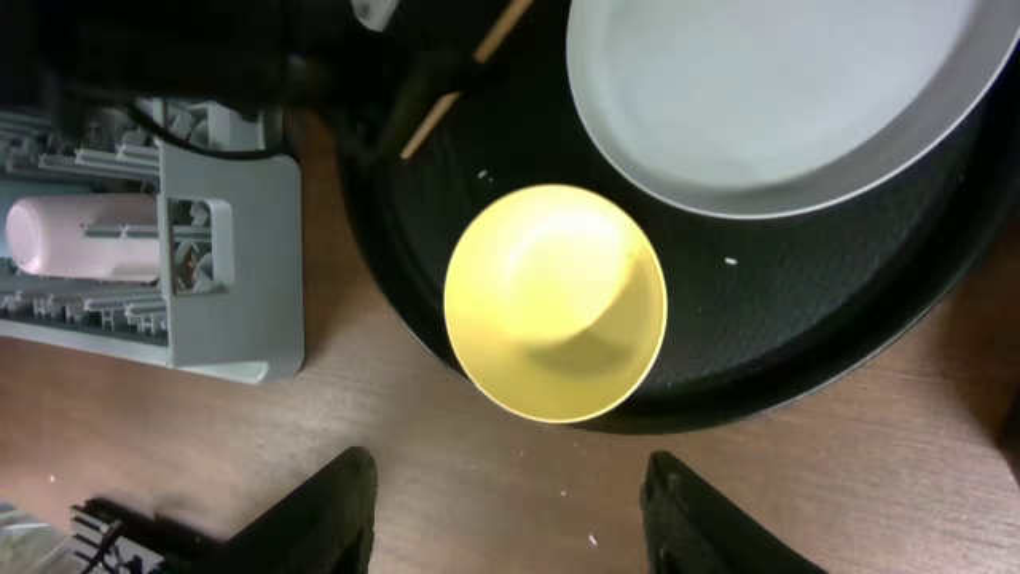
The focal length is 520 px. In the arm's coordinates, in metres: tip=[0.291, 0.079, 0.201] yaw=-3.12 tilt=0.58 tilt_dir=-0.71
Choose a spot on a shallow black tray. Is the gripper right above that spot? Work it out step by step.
Shallow black tray: at (840, 273)
Going straight down, the gripper lands at: (665, 339)
Gap right in the image: about 0.077 m
Gap up in the image: about 0.034 m
Image right, in the arm's axes = (cos(yaw), sin(yaw)) = (cos(-3.12), sin(-3.12)) = (-1.000, -0.022)
Image up, in the arm's axes = (-sin(yaw), cos(yaw)) = (0.022, -1.000)
Move = gap right * image right + gap up * image up = 0.077 * (-1.000, -0.022) + 0.034 * (0.022, -1.000) = (-0.076, -0.036) m
Target = tip + move = (0.291, 0.079) + (-0.076, -0.036) = (0.215, 0.043) m
Length of the move = sqrt((-0.076)^2 + (-0.036)^2) = 0.084 m
Lined up (within 0.02 m)? 0.084 >= 0.02, so no
